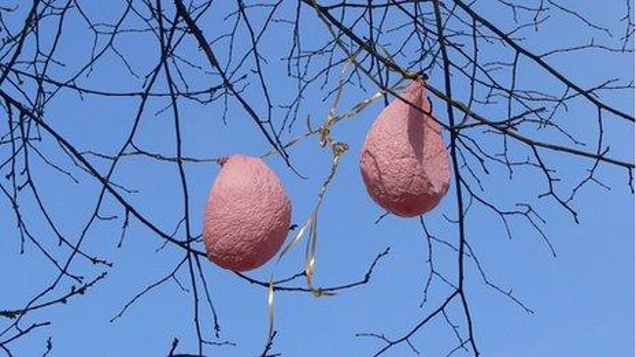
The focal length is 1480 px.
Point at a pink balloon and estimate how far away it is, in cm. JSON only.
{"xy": [406, 156], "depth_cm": 223.0}
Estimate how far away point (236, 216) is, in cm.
224.2
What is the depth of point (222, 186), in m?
2.27
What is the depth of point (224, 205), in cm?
225.8
